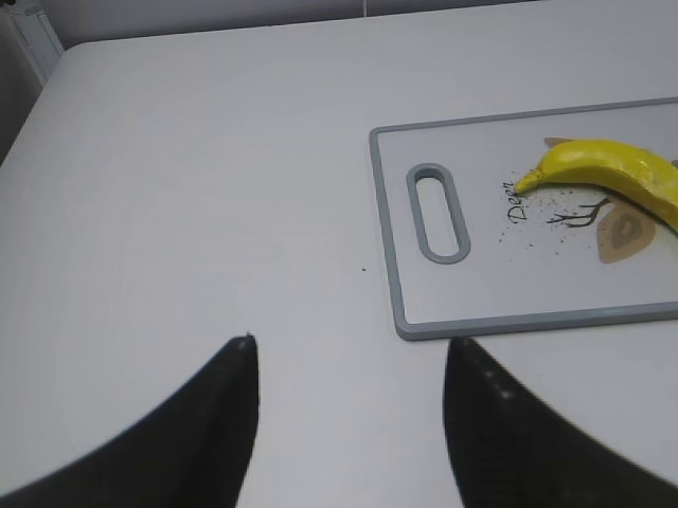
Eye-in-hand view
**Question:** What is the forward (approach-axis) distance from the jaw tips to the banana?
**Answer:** 306 millimeters

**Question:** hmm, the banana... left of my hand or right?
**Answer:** right

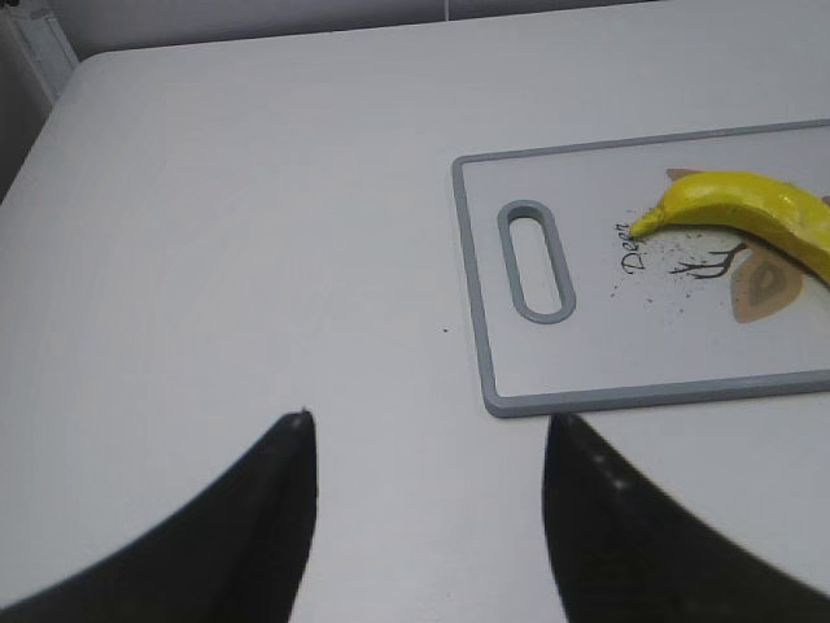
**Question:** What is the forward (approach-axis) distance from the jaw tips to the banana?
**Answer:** 306 millimeters

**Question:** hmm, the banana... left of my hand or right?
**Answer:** right

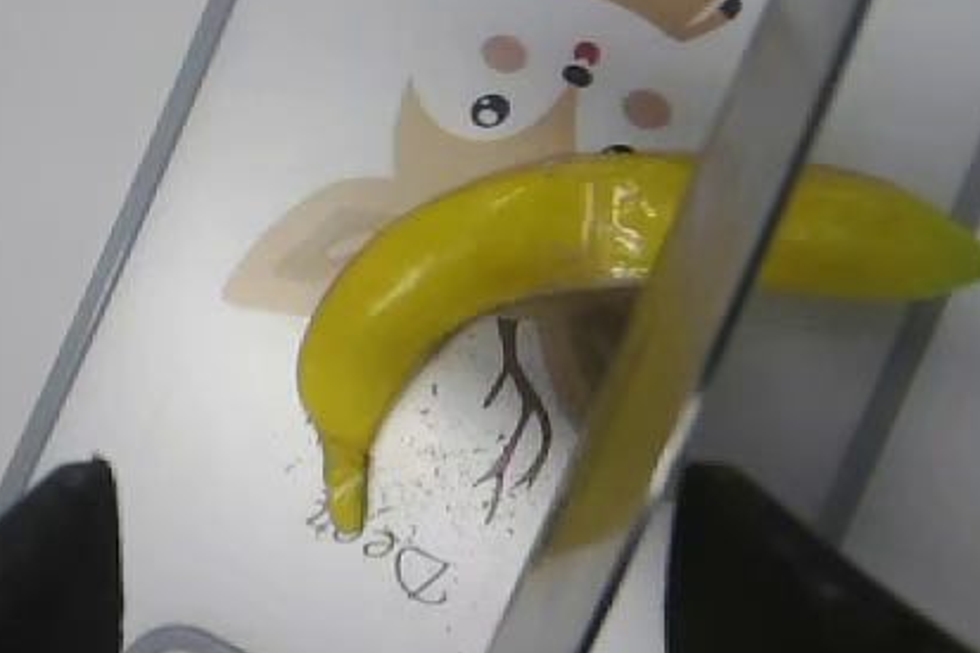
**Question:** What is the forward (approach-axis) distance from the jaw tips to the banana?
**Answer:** 184 millimeters

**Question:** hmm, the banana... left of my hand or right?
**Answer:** right

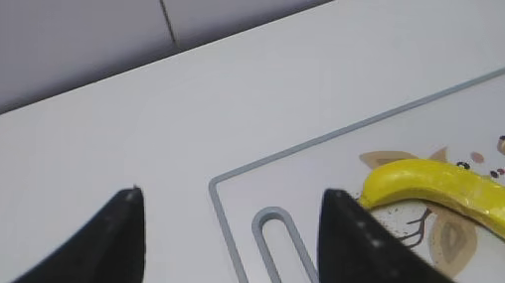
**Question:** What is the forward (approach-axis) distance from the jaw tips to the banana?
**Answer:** 283 millimeters

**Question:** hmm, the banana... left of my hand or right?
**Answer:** right

